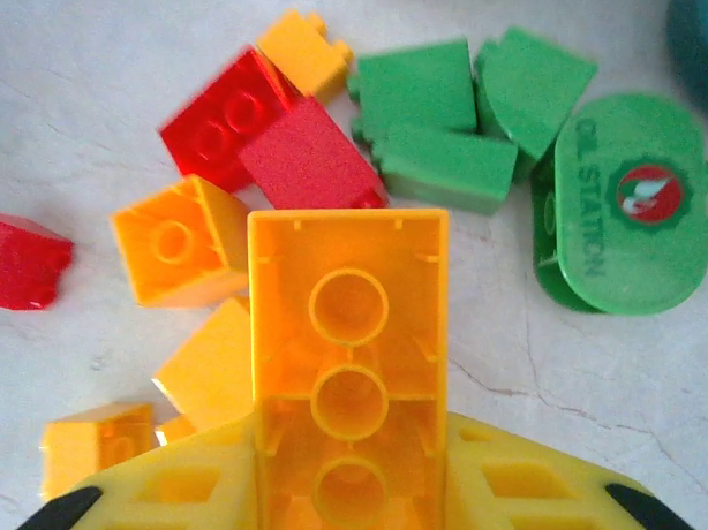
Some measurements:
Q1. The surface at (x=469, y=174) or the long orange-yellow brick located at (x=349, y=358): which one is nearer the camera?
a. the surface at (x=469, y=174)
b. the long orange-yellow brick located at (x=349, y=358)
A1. b. the long orange-yellow brick located at (x=349, y=358)

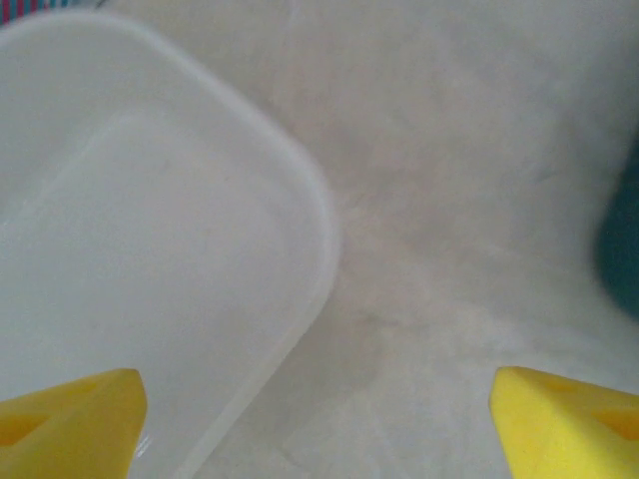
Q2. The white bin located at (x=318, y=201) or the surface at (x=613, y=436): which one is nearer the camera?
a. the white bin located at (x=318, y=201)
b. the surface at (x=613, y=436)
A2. b. the surface at (x=613, y=436)

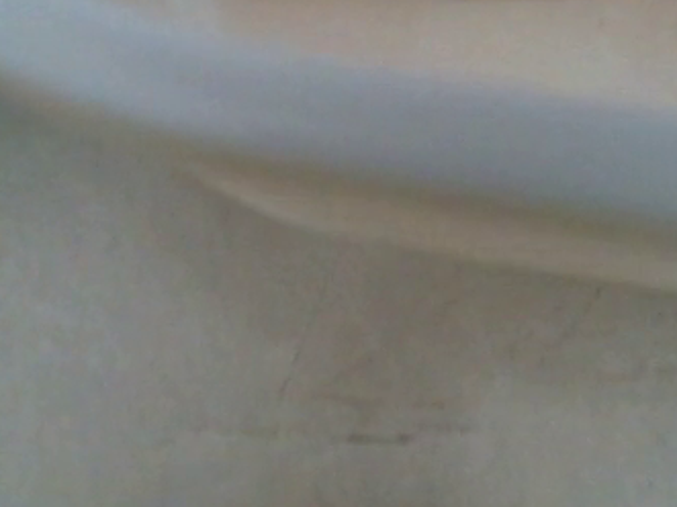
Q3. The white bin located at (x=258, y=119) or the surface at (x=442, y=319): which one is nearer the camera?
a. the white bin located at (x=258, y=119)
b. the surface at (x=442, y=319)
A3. a. the white bin located at (x=258, y=119)

